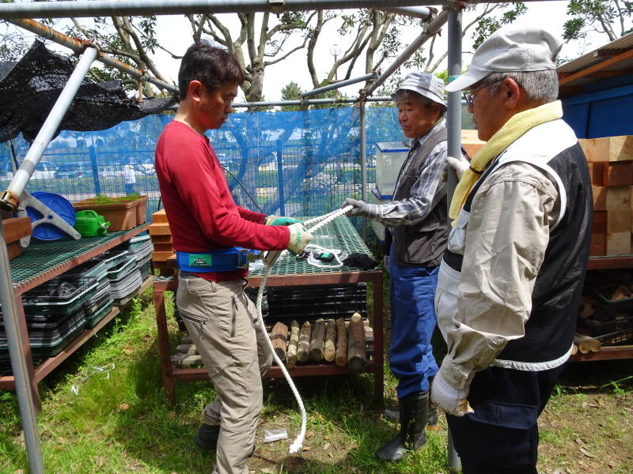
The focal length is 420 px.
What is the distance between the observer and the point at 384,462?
8.50 feet

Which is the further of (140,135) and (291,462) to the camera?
(140,135)

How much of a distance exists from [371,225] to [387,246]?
453 centimetres

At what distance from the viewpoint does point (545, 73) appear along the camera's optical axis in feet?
4.40

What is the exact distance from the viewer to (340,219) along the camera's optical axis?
5602mm

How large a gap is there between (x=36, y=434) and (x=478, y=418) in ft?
7.45

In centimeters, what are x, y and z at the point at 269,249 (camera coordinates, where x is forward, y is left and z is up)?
(212, 24, -6)

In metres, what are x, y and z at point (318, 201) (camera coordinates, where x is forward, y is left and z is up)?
(7.83, -0.04, 0.65)

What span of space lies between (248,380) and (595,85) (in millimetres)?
4569

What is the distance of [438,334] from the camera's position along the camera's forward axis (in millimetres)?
4066

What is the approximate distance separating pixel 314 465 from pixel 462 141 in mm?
2460

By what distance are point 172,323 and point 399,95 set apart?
360cm

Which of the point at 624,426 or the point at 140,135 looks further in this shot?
the point at 140,135

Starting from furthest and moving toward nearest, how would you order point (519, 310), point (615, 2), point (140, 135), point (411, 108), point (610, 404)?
point (615, 2), point (140, 135), point (610, 404), point (411, 108), point (519, 310)

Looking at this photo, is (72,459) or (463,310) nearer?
(463,310)

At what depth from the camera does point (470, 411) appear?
1.39 m

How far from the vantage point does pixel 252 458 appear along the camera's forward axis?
2.71 m

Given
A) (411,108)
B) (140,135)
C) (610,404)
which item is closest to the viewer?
(411,108)

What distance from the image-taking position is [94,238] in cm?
439

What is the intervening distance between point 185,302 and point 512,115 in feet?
5.70

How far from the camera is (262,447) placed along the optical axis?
2803 millimetres

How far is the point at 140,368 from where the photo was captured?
11.7 ft

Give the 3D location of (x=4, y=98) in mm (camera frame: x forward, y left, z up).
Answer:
(3678, 2710, 1206)
